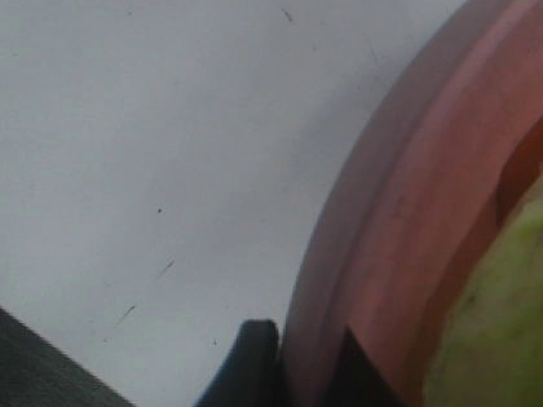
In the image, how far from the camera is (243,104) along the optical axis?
0.902ft

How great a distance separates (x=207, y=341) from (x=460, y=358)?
17.9 cm

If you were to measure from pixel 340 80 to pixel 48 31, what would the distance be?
122mm

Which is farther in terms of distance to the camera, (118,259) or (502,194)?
(118,259)

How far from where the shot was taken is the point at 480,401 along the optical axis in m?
0.124

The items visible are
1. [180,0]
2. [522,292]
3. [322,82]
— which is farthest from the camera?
[322,82]

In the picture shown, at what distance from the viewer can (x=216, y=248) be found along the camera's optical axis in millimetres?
282

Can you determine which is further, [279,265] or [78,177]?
[279,265]

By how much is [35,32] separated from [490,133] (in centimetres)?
18.4

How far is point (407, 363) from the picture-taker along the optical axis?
12.9cm

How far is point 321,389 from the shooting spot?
0.093 m

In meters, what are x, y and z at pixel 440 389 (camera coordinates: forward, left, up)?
(0.127, -0.033, -0.037)

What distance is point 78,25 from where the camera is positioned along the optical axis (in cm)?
24.9

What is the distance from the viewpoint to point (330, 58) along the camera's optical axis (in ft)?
0.930

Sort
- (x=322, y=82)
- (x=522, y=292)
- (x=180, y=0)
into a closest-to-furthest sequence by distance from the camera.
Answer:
(x=522, y=292)
(x=180, y=0)
(x=322, y=82)

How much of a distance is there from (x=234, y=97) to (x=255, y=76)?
0.013m

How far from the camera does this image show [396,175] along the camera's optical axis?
0.301 feet

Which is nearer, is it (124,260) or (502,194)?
(502,194)

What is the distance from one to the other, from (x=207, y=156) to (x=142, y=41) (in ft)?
0.173

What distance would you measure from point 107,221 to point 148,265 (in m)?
0.025

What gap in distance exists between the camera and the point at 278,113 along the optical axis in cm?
28.0

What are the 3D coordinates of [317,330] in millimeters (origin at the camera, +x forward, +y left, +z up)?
(98, -7, -19)

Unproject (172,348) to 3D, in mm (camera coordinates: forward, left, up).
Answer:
(284, 43, -63)
